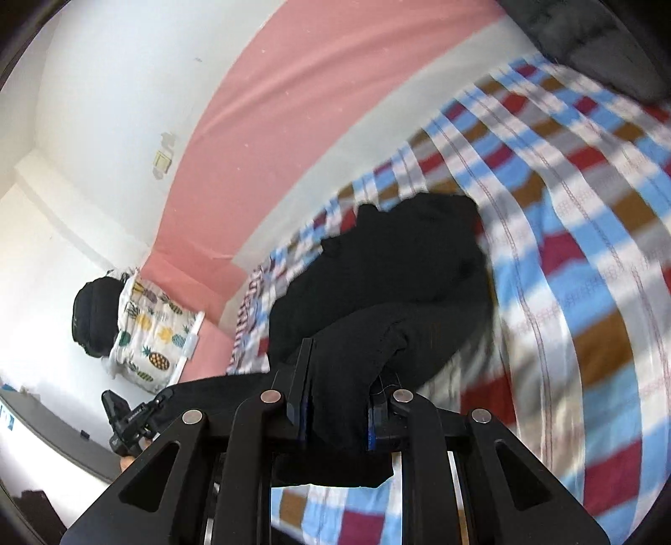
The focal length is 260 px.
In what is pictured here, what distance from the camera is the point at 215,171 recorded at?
0.859 meters

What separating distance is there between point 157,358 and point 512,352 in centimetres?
110.0

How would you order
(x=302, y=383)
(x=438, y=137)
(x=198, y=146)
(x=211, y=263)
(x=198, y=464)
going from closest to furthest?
(x=198, y=464) → (x=302, y=383) → (x=438, y=137) → (x=198, y=146) → (x=211, y=263)

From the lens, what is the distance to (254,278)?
3.732 ft

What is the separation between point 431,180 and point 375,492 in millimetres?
619

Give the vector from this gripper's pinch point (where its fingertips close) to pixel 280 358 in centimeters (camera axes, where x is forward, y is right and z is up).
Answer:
(43.0, -12.3, -13.6)

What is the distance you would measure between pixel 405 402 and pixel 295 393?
0.116 ft

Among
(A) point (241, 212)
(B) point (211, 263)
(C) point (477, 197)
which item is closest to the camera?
(C) point (477, 197)

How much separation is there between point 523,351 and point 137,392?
1.475 m

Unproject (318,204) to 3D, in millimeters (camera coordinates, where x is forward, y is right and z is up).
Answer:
(934, -57, 287)

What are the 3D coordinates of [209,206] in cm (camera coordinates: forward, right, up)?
(99.0, -53.7, 32.7)

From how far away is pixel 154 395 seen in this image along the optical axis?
0.968 metres

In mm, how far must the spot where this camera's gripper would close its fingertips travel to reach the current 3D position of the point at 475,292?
241

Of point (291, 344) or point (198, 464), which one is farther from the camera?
point (291, 344)

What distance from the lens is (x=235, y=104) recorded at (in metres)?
0.653

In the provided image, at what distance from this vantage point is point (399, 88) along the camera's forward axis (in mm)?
574

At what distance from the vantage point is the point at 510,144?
384 millimetres

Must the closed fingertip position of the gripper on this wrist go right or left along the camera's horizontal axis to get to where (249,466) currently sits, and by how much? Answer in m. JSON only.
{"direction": "left", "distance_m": 0.021}

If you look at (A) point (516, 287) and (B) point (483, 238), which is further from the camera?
(B) point (483, 238)

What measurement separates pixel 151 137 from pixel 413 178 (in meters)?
1.000

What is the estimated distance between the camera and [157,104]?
0.620 metres

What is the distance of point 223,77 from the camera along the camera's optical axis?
0.574 meters

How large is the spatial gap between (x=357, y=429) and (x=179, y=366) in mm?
1040

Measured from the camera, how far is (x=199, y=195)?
951mm

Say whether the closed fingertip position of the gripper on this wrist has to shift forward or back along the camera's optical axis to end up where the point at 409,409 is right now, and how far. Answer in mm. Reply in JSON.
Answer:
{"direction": "back", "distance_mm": 61}

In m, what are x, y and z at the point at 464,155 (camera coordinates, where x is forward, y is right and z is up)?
(0.497, 0.303, 0.294)

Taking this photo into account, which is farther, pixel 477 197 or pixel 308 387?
pixel 477 197
